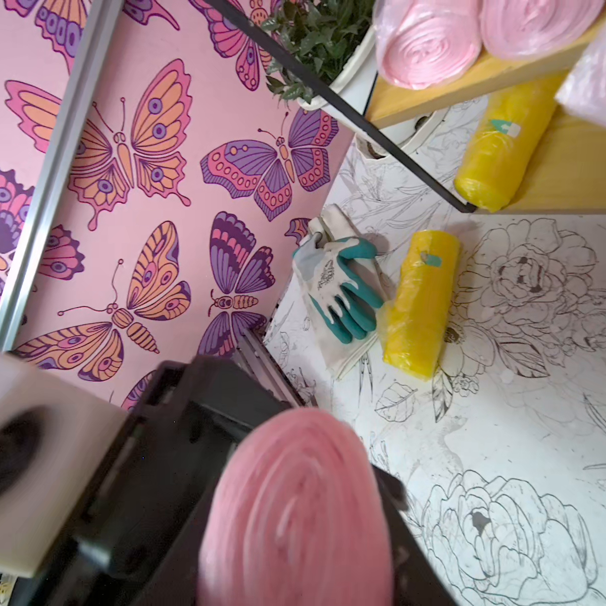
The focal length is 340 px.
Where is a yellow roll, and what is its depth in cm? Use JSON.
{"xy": [500, 152], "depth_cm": 29.8}
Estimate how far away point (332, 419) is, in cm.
8.2
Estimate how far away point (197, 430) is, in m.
0.125
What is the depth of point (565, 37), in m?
0.148
